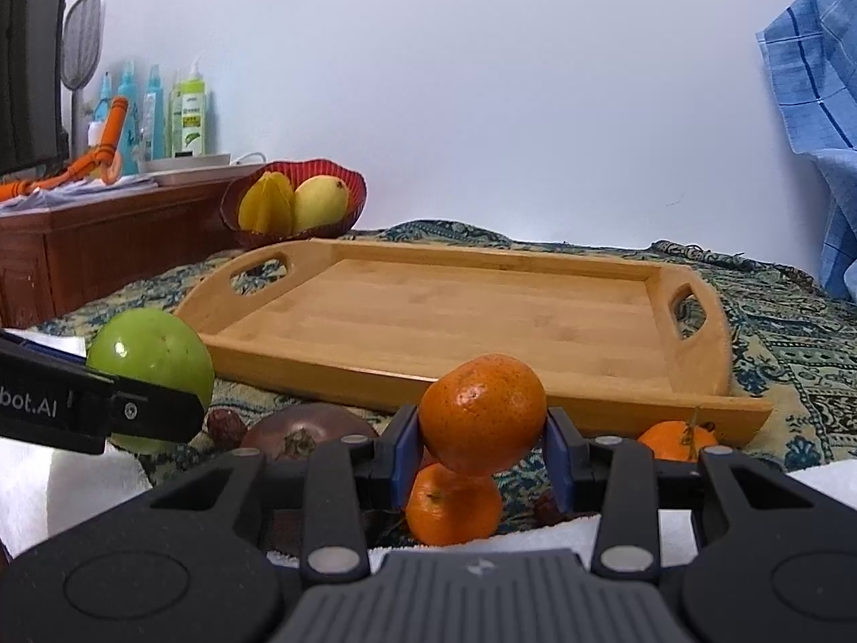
Operator: Image-space vertical direction needed to move the red bowl at <228, 204> onto the green fruit at <142, 344>: up or down?
Robot: down
Operator: On screen, must the speckled orange at <482, 414> move down or up to reach the red bowl at <228, 204>?
Robot: up
Operator: From the camera's view, to reach the speckled orange at <482, 414>, which way must the green fruit at <142, 344> travel horizontally?
Robot: right
Operator: From the camera's view, does the red bowl at <228, 204> sit to the right or to the left of the speckled orange at <482, 414>?
Robot: left
Operator: Moving the red bowl at <228, 204> so it sits at the green fruit at <142, 344>: farther from the camera, or closer to the camera?
Robot: closer
Operator: To end up at the speckled orange at <482, 414>, does the red bowl at <228, 204> have to move farther from the camera or closer to it?
Robot: closer
